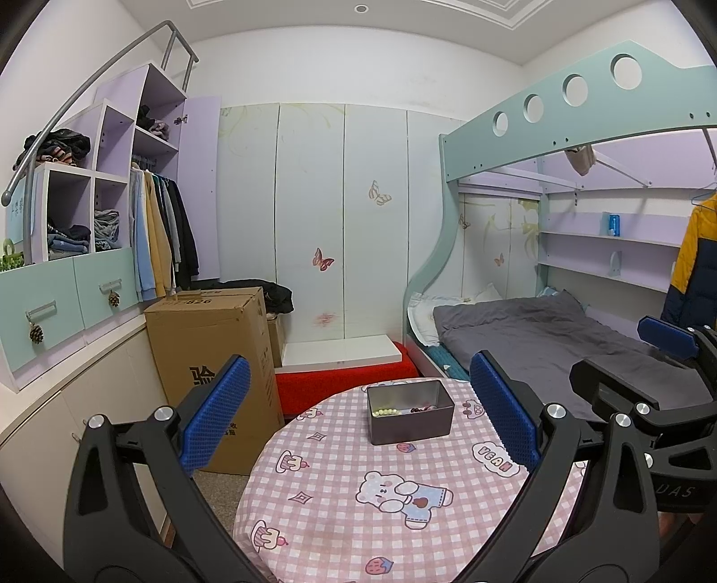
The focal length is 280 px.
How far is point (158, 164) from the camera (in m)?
1.222
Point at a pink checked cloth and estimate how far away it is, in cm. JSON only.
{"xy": [332, 506], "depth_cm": 27.6}
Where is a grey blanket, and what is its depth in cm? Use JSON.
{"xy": [536, 339], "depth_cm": 116.2}
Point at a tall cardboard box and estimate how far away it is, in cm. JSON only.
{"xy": [195, 331], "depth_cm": 83.0}
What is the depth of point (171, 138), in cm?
120.8
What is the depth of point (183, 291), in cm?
112.3
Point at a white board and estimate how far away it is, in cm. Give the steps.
Pixel: (374, 140)
Opposite edges: (343, 222), (407, 222)
Size in the image = 407 − 343 = 64 px
Real size ≈ 38.5 cm
Depth = focal length × real size ÷ size in the image = 280 × 38.5 ÷ 64 = 168.4 cm
